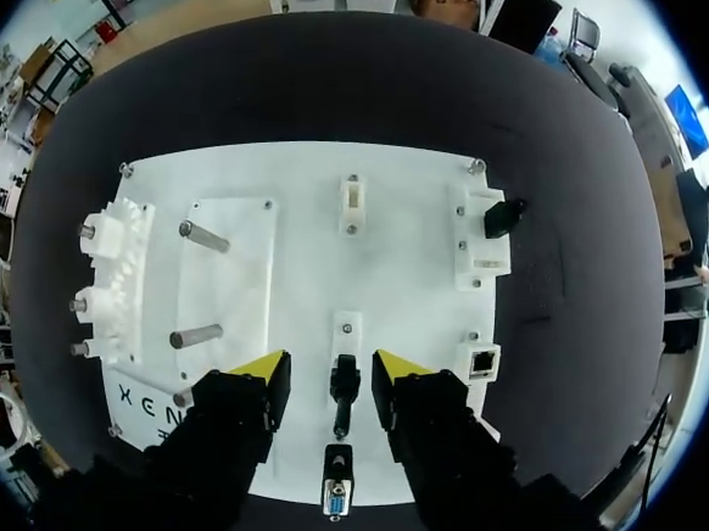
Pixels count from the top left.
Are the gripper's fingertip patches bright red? No, they're yellow.
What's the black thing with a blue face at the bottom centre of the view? It's a connector with a metal-rimmed blue end, like a VGA or D-sub plug.
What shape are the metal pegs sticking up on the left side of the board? Cylindrical
I want the one farther from the camera, the surface at column 395, row 45 or the Ethernet socket near column 484, row 362. Tell me briefly. The surface at column 395, row 45 is farther.
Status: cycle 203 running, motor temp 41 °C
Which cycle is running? Cycle 203
